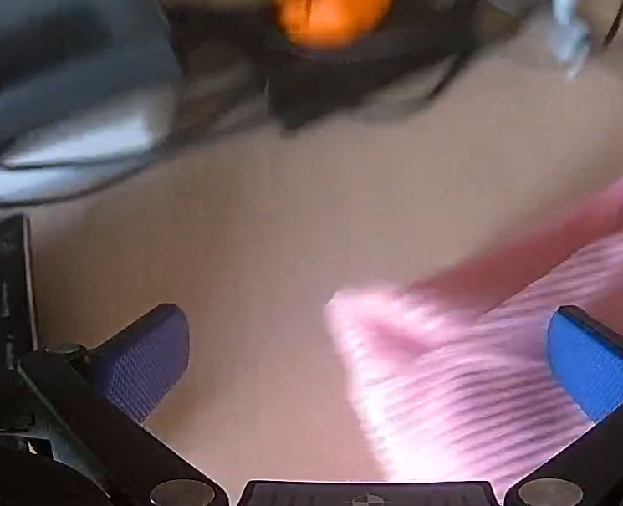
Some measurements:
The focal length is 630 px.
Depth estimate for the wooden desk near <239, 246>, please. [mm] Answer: 267 millimetres
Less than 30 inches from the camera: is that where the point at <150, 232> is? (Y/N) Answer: Y
